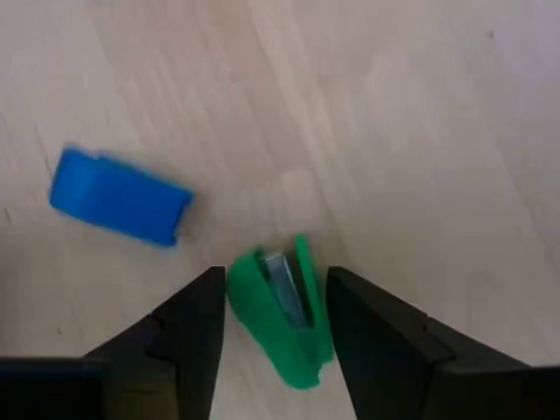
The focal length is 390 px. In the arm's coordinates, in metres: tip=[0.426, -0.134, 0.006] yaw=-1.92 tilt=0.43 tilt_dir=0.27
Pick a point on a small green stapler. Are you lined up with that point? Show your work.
Small green stapler: at (279, 320)
Going straight down, the gripper lands at: (275, 282)
Gap right in the image: about 0.001 m
Gap up in the image: about -0.011 m
Image right, in the arm's axes = (cos(yaw), sin(yaw)) = (cos(-1.92), sin(-1.92)) = (-0.342, -0.940)
Image up, in the arm's axes = (-sin(yaw), cos(yaw)) = (0.940, -0.342)
Move = gap right * image right + gap up * image up = 0.001 * (-0.342, -0.940) + (-0.011) * (0.940, -0.342) = (-0.011, 0.003) m
New position = tip + move = (0.426, -0.134) + (-0.011, 0.003) = (0.415, -0.131) m
Length of the move = sqrt((-0.011)^2 + 0.003^2) = 0.011 m
Lined up (within 0.02 m)? 0.011 < 0.02, so yes
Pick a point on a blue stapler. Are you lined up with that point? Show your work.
Blue stapler: at (119, 197)
Going straight down, the gripper lands at: (275, 282)
Gap right in the image: about -0.043 m
Gap up in the image: about 0.024 m
Image right, in the arm's axes = (cos(yaw), sin(yaw)) = (cos(-1.92), sin(-1.92)) = (-0.342, -0.940)
Image up, in the arm's axes = (-sin(yaw), cos(yaw)) = (0.940, -0.342)
Move = gap right * image right + gap up * image up = -0.043 * (-0.342, -0.940) + 0.024 * (0.940, -0.342) = (0.037, 0.032) m
New position = tip + move = (0.426, -0.134) + (0.037, 0.032) = (0.463, -0.102) m
Length of the move = sqrt(0.037^2 + 0.032^2) = 0.049 m
Lined up (within 0.02 m)? 0.049 >= 0.02, so no
